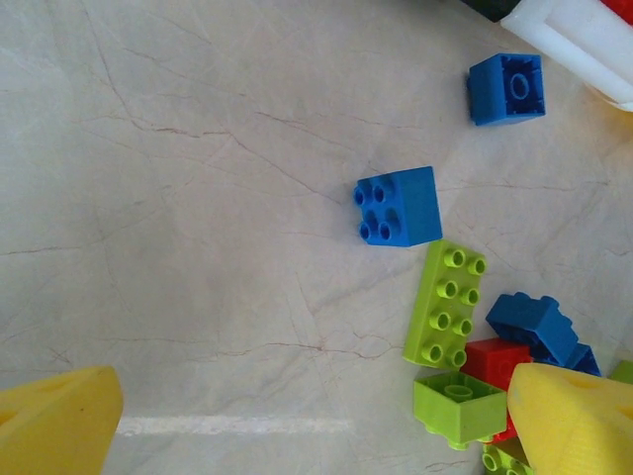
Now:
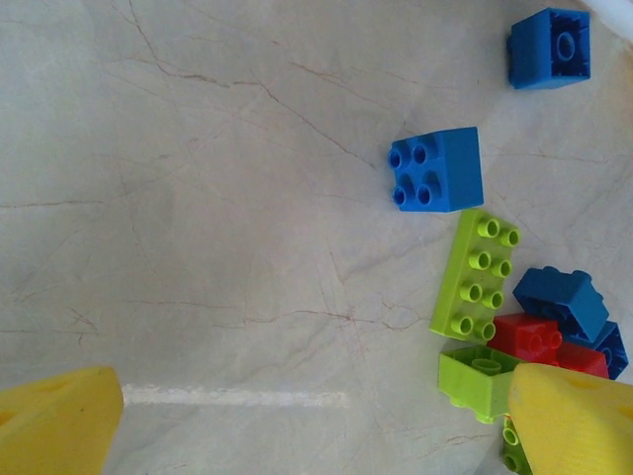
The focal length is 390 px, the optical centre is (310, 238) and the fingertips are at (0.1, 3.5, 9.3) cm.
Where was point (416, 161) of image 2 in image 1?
[377, 200]
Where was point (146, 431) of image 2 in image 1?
[121, 465]
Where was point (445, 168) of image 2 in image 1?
[403, 206]
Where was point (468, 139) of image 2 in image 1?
[423, 178]
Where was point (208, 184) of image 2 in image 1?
[180, 227]
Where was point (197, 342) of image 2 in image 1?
[171, 376]
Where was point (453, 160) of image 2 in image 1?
[409, 199]
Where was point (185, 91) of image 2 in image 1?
[157, 143]
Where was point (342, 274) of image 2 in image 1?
[313, 307]
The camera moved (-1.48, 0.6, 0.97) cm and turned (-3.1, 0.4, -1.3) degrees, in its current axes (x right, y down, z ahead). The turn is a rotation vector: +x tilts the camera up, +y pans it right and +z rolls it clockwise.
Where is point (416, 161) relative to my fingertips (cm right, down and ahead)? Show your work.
Match in image 1: (377, 200)
Lens distortion: small
Without the rotation = (377, 200) rotated by (3.1, -0.4, 1.3) degrees = (376, 180)
Disparity in x = 376 - 416 = -40 px
Pixels from centre = 376 - 310 = 66 px
Depth = (focal length × move right - pixels from centre × move ahead) / disparity = (390 × (-1.48) - 66 × 0.97) / (-40) = (-577.2 - 64.02) / (-40) = -641.22 / (-40) = 16.0 cm
Right of the camera = (x - centre x) × depth / focal length = (416 - 310) × 16.0 / 390 = 4.3 cm
Down from the camera = (y - centre y) × depth / focal length = (161 - 238) × 16.0 / 390 = -3.2 cm
Offset = (right, down, depth) - fingertips = (4.3, -3.2, 16.0) - (0.1, 3.5, 9.3) = (4.2, -6.7, 6.7) cm
Between the fingers? no
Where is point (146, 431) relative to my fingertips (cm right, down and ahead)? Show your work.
Match in image 1: (121, 465)
Lens distortion: small
Without the rotation = (121, 465) rotated by (3.1, -0.4, 1.3) degrees = (118, 434)
Disparity in x = 118 - 146 = -28 px
Pixels from centre = 118 - 310 = -192 px
Depth = (focal length × move right - pixels from centre × move ahead) / disparity = (390 × (-1.48) - (-192) × 0.97) / (-28) = (-577.2 - (-186.24)) / (-28) = -390.96 / (-28) = 14.0 cm
Right of the camera = (x - centre x) × depth / focal length = (146 - 310) × 14.0 / 390 = -5.9 cm
Down from the camera = (y - centre y) × depth / focal length = (431 - 238) × 14.0 / 390 = 6.9 cm
Offset = (right, down, depth) - fingertips = (-5.9, 6.9, 14.0) - (0.1, 3.5, 9.3) = (-6.0, 3.4, 4.7) cm
Between the fingers? no
